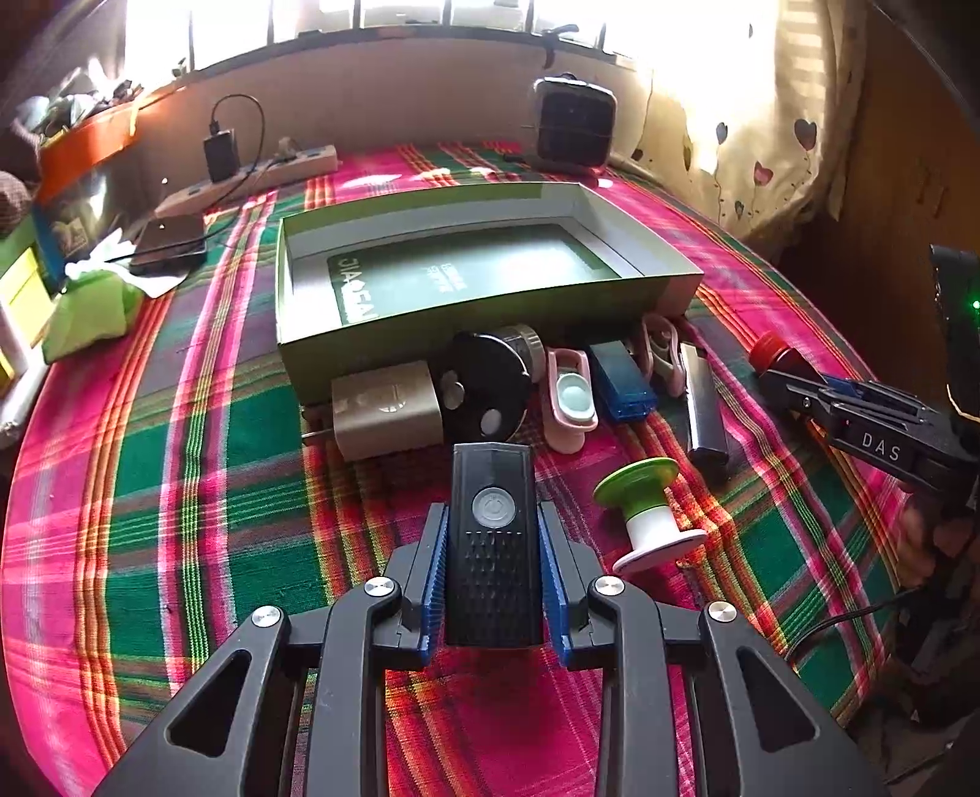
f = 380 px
**Question:** Suppose a depth sensor's output is colored so far things are bright and near things are dark. Which of the round grey button at (495, 507) or the white power strip shows up darker?
A. the round grey button
B. the white power strip
**Answer:** A

**Question:** If the white power strip and the round grey button at (495, 507) were accidentally swapped, on which side of the white power strip would the round grey button at (495, 507) then be, right or left?
A. right
B. left
**Answer:** B

**Question:** Rebuilding this photo as paper cutout layers, should the white power strip be placed behind the round grey button at (495, 507)?
A. no
B. yes
**Answer:** B

**Question:** If the round grey button at (495, 507) slides right in the image, does the sideways gap between it and the white power strip get smaller?
A. yes
B. no
**Answer:** B

